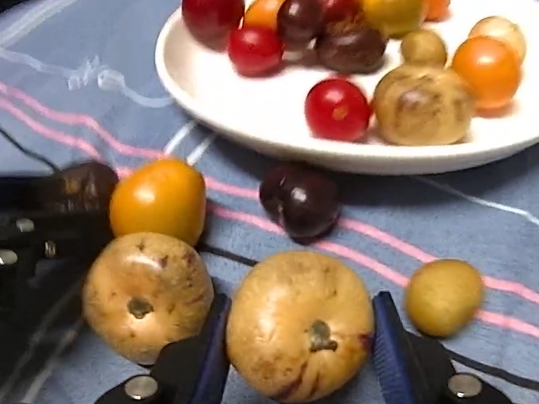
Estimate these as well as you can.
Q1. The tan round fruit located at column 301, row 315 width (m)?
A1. About 0.038 metres

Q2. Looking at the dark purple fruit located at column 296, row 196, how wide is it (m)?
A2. About 0.032 metres

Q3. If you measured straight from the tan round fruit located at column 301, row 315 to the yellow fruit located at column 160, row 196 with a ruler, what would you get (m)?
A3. About 0.077 metres

